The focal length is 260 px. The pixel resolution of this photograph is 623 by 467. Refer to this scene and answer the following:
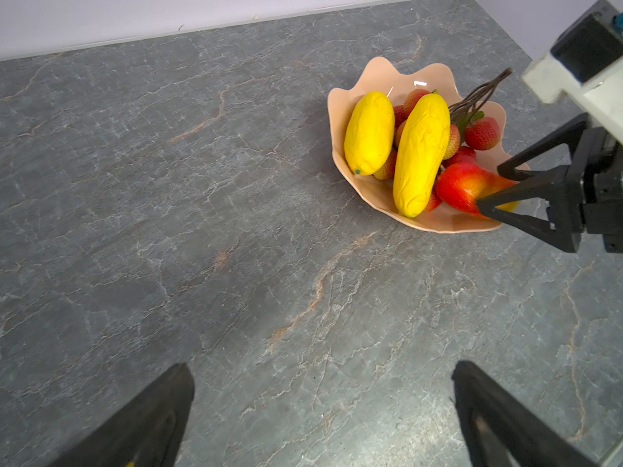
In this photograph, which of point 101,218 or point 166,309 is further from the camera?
point 101,218

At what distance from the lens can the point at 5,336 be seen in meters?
0.25

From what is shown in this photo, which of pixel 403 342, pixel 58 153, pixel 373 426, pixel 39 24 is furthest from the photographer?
pixel 39 24

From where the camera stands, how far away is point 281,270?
0.984 ft

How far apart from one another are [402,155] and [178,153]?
0.901ft

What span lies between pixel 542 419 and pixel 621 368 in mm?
132

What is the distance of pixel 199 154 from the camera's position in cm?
34.2

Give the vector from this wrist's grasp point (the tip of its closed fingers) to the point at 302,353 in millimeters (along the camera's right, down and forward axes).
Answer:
(-10, 65, 175)

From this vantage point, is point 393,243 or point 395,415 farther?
point 393,243

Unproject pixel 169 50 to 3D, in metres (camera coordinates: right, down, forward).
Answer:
(-0.218, -0.264, 0.404)

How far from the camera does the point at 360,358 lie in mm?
275

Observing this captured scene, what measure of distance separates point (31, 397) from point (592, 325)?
23.62 inches

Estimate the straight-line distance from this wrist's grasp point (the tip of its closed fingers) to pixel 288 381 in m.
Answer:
0.19

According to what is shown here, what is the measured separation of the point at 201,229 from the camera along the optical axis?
30.6cm

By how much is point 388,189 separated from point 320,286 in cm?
14.8

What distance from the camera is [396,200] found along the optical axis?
0.28 meters

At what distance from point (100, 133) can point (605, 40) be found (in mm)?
481

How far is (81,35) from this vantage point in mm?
398

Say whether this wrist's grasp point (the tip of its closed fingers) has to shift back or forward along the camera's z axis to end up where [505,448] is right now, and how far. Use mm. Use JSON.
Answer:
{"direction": "back", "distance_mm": 25}

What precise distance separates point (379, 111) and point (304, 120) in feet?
0.43

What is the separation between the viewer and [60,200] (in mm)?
299

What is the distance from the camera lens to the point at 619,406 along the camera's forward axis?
28.9 centimetres

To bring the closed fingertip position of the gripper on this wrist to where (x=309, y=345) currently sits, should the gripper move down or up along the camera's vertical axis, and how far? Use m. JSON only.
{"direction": "down", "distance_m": 0.059}

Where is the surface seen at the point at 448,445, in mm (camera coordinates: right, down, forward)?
(134, 193, 256)

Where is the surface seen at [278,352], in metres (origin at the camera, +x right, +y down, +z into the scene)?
(-0.032, 0.112, 0.269)

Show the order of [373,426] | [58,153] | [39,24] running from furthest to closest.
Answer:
[39,24] > [58,153] > [373,426]

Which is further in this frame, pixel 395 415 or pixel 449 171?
pixel 449 171
